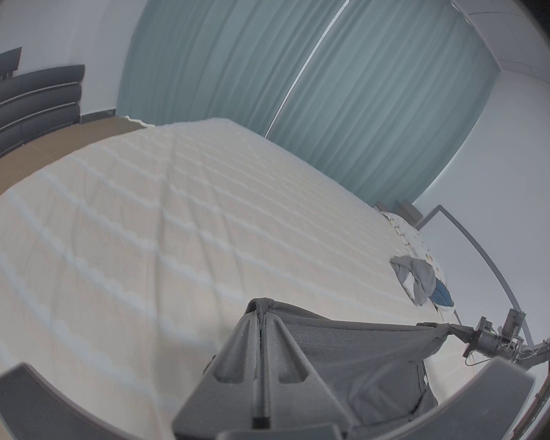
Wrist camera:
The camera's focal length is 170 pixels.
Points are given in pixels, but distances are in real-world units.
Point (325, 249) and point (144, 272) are 16 inches apart.
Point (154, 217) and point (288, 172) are 25 inches apart.
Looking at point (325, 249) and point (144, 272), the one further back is point (325, 249).
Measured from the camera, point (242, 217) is 14 inches away.
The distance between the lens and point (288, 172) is 31 inches.
